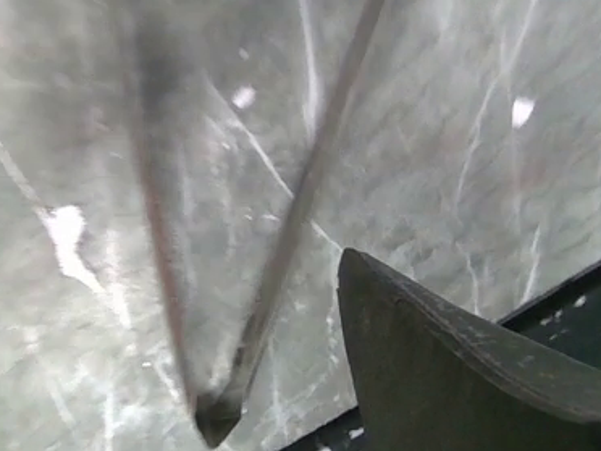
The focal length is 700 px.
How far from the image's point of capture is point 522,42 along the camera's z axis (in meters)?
0.27

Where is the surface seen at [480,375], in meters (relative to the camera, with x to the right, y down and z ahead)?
(0.020, 0.017, 0.088)

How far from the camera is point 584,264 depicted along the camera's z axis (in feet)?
1.01

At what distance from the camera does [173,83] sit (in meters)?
0.24

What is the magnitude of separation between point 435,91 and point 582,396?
201mm

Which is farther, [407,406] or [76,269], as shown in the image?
[76,269]

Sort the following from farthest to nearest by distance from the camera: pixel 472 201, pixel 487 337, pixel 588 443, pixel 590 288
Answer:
pixel 590 288, pixel 472 201, pixel 487 337, pixel 588 443

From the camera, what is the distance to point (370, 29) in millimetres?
256

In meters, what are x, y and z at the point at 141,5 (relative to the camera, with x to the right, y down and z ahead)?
(-0.055, -0.076, 0.232)

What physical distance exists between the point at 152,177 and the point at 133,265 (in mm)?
35

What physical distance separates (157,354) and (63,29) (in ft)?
0.42

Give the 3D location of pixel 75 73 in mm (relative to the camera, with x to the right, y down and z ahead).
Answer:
(-79, -53, 232)

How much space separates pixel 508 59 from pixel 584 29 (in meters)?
0.03

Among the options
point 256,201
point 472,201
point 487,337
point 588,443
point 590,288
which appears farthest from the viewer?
point 590,288

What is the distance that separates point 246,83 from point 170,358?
11.0cm

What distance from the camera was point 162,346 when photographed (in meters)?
0.27

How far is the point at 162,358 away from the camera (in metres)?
0.27

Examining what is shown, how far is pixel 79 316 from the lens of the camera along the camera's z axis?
0.26 meters

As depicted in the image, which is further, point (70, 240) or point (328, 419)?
point (328, 419)

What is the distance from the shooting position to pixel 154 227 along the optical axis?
0.840ft

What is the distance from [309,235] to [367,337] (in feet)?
0.47

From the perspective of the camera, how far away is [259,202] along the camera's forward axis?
0.26 metres

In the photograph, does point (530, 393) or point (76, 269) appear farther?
point (76, 269)
